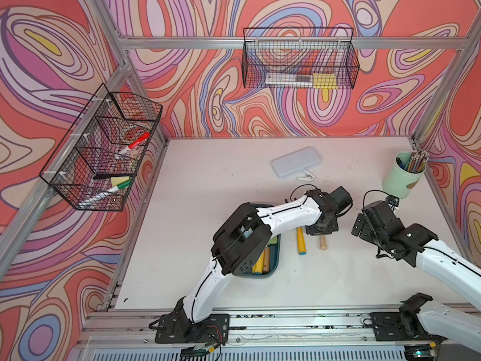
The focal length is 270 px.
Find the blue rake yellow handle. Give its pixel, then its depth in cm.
(302, 250), 87.7 cm
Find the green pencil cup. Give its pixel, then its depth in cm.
(399, 182), 94.7 cm
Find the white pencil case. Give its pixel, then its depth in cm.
(292, 163), 112.4 cm
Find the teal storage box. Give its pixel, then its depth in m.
(274, 254), 0.880 m
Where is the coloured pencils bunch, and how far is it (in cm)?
(416, 163), 92.5 cm
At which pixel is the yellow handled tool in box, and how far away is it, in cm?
(258, 267), 81.7 cm
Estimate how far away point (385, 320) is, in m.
0.760
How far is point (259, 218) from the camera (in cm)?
55.1
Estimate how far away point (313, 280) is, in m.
0.839
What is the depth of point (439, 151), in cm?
110.9
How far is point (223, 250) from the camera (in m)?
0.552
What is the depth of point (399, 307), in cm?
69.1
